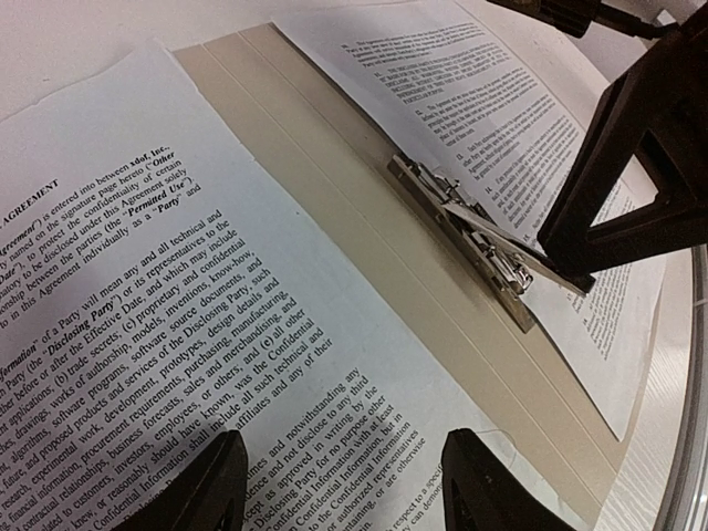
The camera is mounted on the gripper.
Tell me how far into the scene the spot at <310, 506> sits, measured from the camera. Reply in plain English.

I'd say 0.098 meters.

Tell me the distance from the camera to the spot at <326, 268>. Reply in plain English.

It's roughly 0.132 meters from the lens.

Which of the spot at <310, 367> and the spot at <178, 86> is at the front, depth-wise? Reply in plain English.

The spot at <310, 367>, it seems.

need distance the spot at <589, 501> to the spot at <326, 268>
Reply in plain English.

It's about 0.172 meters.

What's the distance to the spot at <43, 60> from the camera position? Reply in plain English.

I'd say 0.120 meters.

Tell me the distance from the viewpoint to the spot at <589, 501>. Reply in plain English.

About 0.131 meters from the camera.

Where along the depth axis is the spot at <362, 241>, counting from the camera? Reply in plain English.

Estimated at 0.141 meters.

